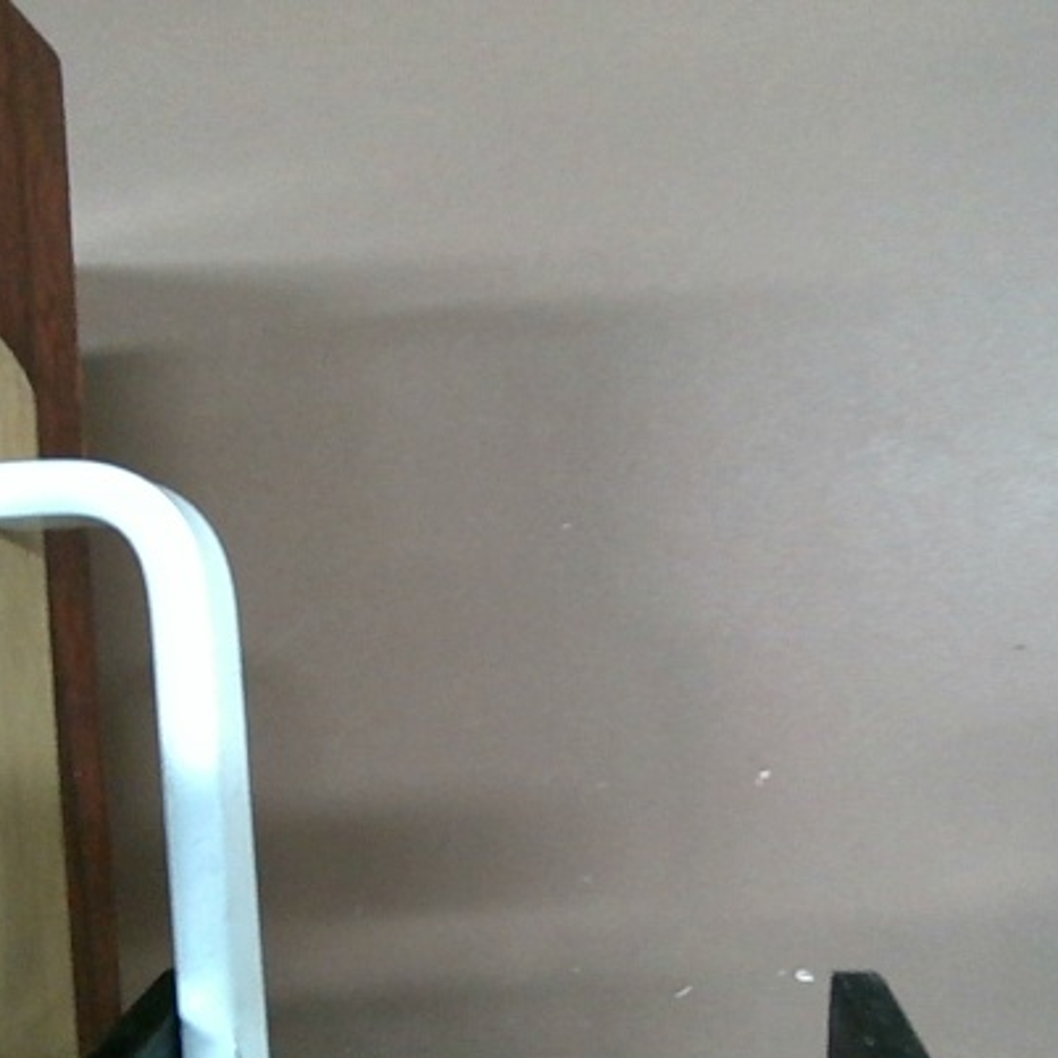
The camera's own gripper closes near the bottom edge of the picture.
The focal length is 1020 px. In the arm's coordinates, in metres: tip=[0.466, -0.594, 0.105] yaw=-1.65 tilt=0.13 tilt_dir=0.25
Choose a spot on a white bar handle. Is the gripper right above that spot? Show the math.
White bar handle: pixel (9, 493)
Spot straight below the gripper: (574, 883)
Error right in the picture ≈ -0.069 m
Error up in the picture ≈ 0.084 m
Picture right, in the arm's axes = (cos(yaw), sin(yaw)) = (cos(-1.65), sin(-1.65)) = (-0.079, -0.997)
Picture up, in the arm's axes = (-sin(yaw), cos(yaw)) = (0.997, -0.079)
Move = error right × picture right + error up × picture up = -0.069 × (-0.079, -0.997) + 0.084 × (0.997, -0.079) = (0.089, 0.062) m
Goal = tip + move = (0.466, -0.594) + (0.089, 0.062) = (0.555, -0.532) m
Distance to move = √(0.089² + 0.062²) = 0.108 m
Lined up (within 0.02 m)? 0.108 ≥ 0.02, so no
